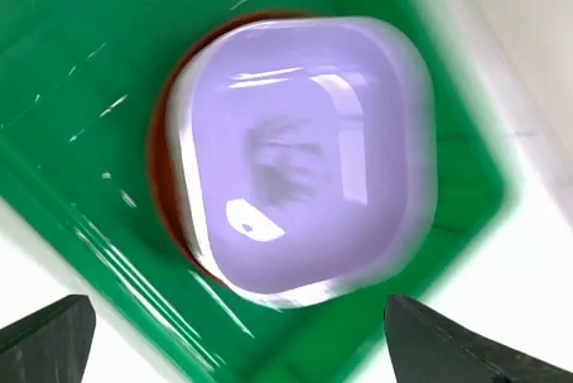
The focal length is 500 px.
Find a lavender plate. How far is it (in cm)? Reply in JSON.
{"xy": [298, 118], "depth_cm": 32.0}
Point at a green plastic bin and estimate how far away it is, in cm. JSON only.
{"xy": [34, 51], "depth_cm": 27.3}
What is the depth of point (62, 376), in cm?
12.7
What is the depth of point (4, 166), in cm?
22.4
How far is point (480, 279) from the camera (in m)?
0.445
